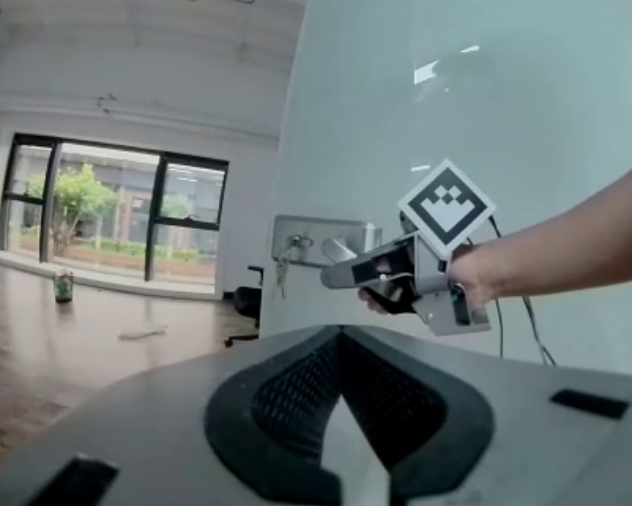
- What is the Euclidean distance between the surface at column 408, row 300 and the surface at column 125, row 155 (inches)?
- approx 151.9in
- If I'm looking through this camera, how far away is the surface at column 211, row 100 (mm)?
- Its depth is about 2485mm.
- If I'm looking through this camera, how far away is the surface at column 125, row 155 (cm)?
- That's 263.8cm.
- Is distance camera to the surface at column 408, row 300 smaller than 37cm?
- Yep
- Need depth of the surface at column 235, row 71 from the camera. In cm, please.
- It's roughly 248.0cm from the lens.
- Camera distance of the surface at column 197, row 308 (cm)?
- Estimated at 270.9cm.
